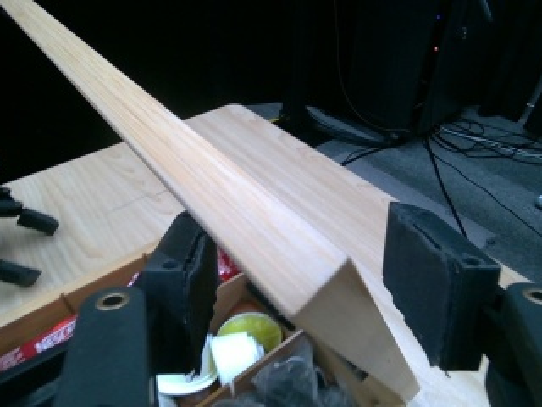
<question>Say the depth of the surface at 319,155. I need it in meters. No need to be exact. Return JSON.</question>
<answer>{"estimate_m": 0.57}</answer>
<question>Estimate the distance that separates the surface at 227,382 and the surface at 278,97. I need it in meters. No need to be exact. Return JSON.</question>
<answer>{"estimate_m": 1.60}</answer>
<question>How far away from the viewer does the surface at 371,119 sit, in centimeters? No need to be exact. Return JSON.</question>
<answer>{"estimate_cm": 172}</answer>
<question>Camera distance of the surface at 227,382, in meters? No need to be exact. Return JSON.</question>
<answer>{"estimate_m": 0.24}</answer>
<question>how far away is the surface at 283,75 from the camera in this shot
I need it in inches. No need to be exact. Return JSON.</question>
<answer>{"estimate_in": 64}</answer>
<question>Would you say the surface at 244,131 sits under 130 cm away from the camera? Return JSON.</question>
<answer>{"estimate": true}</answer>
